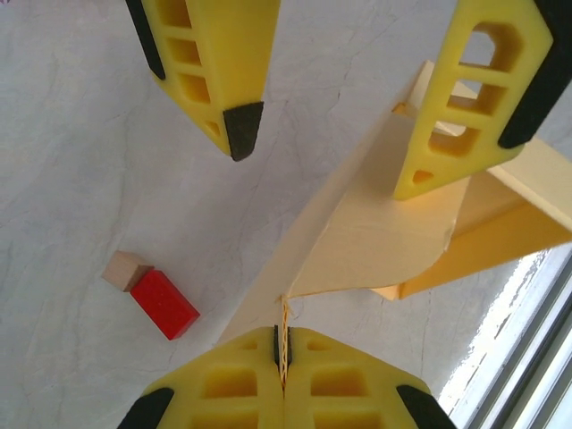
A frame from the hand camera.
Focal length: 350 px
Prompt: Locate the paper box with one point.
Response: <375, 235>

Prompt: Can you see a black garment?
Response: no

